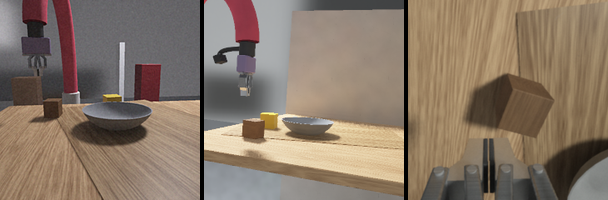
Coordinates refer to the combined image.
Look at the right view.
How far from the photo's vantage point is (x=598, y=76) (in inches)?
9.56

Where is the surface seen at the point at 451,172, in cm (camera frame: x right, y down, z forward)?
(-2.7, 3.4, 8.5)

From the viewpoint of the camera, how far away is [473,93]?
237mm

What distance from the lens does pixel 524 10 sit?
200mm

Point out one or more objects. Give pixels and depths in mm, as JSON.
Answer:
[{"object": "block", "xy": [522, 106], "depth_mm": 189}]

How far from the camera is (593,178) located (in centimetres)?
31.8

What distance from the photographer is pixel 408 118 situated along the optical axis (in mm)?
243

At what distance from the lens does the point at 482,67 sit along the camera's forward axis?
223 millimetres

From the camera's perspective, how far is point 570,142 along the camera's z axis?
0.938 ft

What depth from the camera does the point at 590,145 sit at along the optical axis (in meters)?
0.292
